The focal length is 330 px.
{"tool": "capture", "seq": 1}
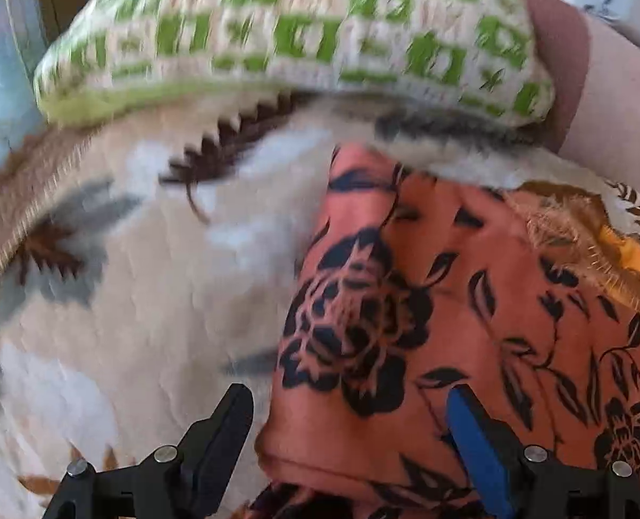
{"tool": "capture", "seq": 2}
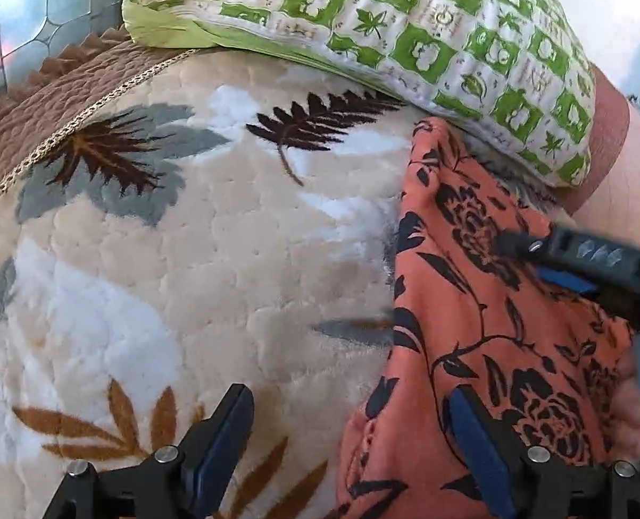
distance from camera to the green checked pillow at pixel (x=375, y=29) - 0.207 meters.
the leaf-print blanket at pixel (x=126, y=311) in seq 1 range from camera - 0.154 meters.
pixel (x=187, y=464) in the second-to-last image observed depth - 0.065 meters.
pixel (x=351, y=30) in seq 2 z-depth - 0.211 meters.
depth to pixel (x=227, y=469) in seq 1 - 0.079 meters.
